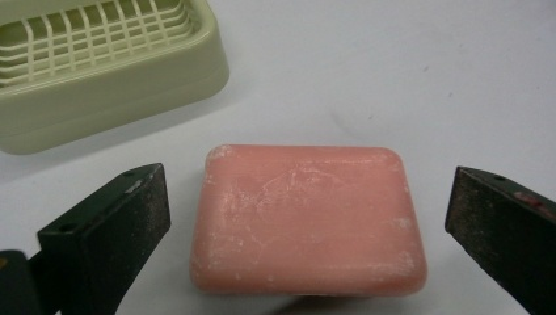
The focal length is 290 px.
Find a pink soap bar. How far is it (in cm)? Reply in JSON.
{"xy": [307, 229], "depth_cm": 9.2}
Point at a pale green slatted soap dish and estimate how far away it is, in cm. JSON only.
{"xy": [123, 83], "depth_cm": 13.0}
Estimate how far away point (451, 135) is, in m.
0.147
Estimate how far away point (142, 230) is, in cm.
7.7
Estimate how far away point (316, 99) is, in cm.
15.8
